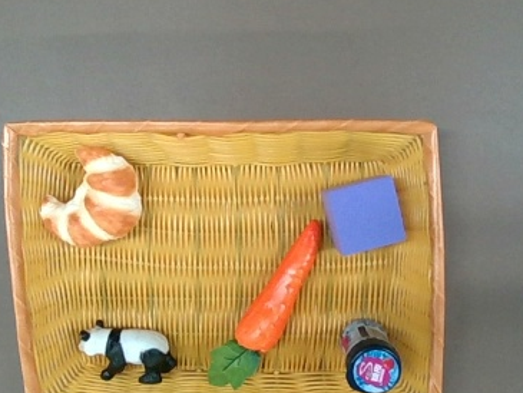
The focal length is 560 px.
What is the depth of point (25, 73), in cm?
55.6
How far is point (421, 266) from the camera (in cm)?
52.1
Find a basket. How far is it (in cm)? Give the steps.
Pixel: (231, 190)
Endpoints: (12, 274), (444, 271)
Apparent size = √((444 − 12)² + (274 − 271)²) = 432 px
True size ≈ 39.6 cm
Depth = focal length × true size / apparent size = 560 × 39.6 / 432 = 51.3 cm
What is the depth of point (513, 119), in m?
0.56
